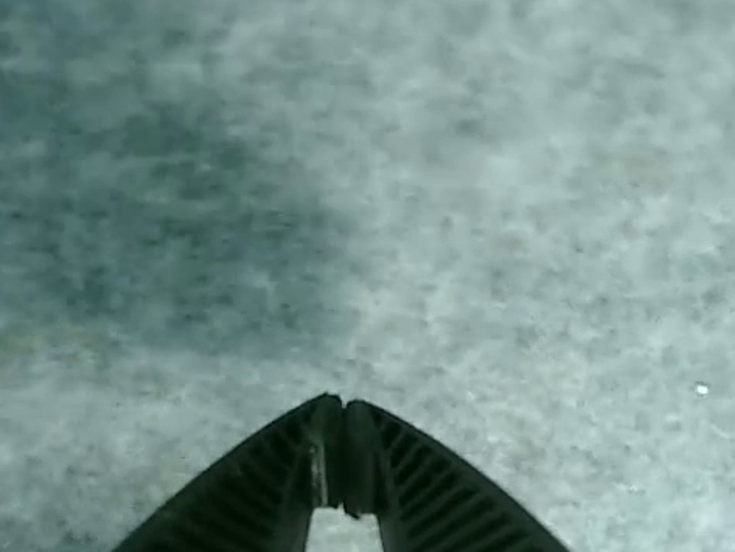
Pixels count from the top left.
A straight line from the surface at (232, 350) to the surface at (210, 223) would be 2.5 cm long.
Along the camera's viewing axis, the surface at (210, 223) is 13.0 cm out.
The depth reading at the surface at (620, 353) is 13.7 cm.
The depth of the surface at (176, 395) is 13.8 cm.
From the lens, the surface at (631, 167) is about 12.7 cm away.
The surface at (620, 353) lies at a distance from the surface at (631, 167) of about 3.7 cm.
